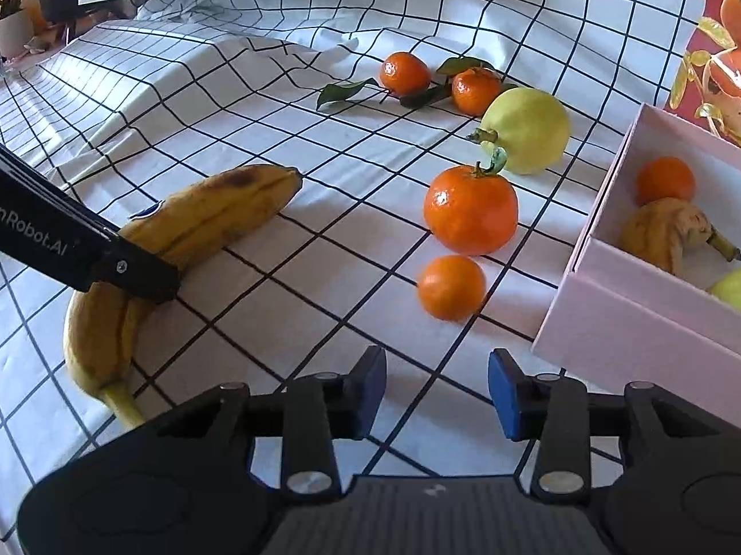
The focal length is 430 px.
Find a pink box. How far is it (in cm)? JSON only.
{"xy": [623, 321], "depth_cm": 14.9}
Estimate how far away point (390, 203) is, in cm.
25.2
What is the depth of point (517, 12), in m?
0.366
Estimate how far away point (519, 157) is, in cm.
26.6
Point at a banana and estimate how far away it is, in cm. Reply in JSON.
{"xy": [209, 215], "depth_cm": 18.6}
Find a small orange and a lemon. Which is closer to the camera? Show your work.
Small orange: pixel (451, 285), depth ≈ 17.8 cm
Lemon: pixel (527, 122), depth ≈ 25.7 cm
Depths: 17.8 < 25.7
Closer: small orange
